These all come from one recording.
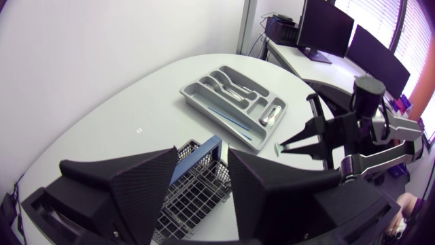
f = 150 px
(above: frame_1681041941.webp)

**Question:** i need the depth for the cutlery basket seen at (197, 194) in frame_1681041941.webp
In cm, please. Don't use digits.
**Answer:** Twenty-seven centimetres.

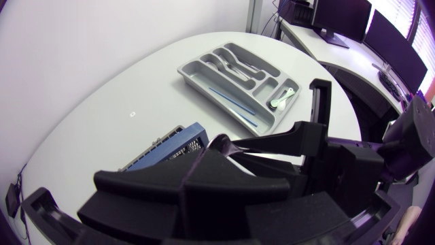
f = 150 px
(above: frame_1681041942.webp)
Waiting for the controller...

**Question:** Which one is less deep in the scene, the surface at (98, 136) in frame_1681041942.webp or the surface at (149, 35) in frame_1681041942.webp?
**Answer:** The surface at (98, 136) in frame_1681041942.webp.

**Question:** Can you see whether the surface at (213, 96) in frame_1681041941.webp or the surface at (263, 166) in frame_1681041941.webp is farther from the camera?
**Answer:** The surface at (213, 96) in frame_1681041941.webp.

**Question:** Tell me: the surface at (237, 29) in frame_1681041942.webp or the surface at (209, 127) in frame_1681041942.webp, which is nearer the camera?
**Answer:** The surface at (209, 127) in frame_1681041942.webp.

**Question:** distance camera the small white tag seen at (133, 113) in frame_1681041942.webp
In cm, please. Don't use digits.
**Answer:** Forty-six centimetres.

